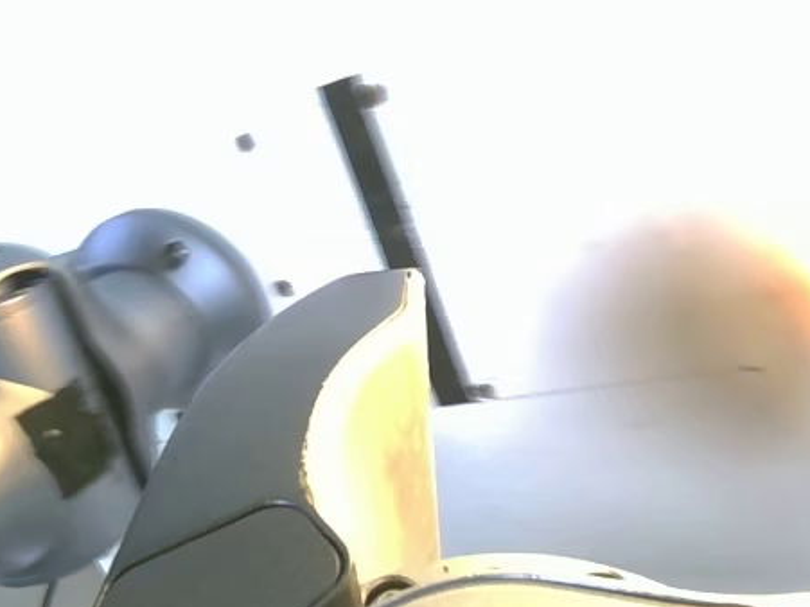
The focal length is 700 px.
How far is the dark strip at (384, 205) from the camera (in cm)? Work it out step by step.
True span ≈ 14.9 cm
Opposite edges: (338, 82), (458, 403)
Span in pixels = sqrt((458 - 338)^2 + (403 - 82)^2) = 343 px
Depth = focal length * true span / span in pixels = 700 * 14.9 / 343 = 30.4 cm
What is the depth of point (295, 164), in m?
0.295
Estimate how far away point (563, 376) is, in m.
0.305
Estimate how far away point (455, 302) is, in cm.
30.4
